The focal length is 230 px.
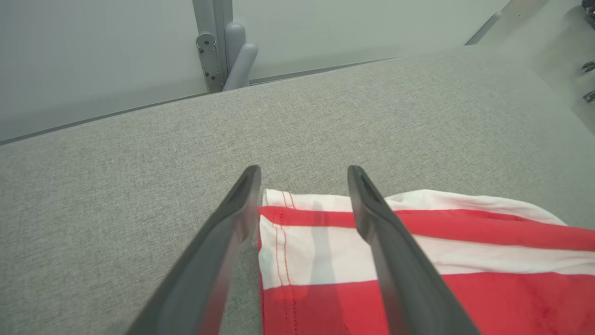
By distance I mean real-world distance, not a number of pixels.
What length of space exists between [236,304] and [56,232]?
0.110 meters

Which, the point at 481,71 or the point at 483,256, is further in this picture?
the point at 481,71

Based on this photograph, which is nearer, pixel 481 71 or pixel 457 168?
pixel 457 168

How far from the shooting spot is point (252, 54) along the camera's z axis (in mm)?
452

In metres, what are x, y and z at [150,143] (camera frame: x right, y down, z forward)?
(-0.105, -0.015, 0.162)

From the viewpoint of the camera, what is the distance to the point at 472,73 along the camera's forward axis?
293 mm

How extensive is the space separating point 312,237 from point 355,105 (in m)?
0.134

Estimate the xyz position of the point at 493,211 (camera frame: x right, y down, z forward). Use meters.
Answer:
(0.162, 0.039, 0.182)

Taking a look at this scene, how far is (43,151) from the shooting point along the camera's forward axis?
14.5cm

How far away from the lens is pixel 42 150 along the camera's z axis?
145 millimetres

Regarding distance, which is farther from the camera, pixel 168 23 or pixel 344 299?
pixel 168 23

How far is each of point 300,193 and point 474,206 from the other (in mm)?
142

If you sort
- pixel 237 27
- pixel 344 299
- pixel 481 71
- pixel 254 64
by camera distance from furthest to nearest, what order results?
pixel 254 64 > pixel 237 27 > pixel 481 71 > pixel 344 299

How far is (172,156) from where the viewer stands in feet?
0.517

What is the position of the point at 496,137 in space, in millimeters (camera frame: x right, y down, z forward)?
(216, -28, 239)

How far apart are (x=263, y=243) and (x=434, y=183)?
149 mm

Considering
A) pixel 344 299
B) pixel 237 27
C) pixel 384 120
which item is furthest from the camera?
pixel 237 27

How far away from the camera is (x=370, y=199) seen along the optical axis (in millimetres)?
87

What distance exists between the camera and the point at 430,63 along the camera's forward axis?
284mm

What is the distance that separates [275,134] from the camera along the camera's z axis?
0.597 feet

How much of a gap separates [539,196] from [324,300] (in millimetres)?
247

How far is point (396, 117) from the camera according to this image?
8.68 inches

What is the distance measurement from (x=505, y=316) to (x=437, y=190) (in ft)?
0.306
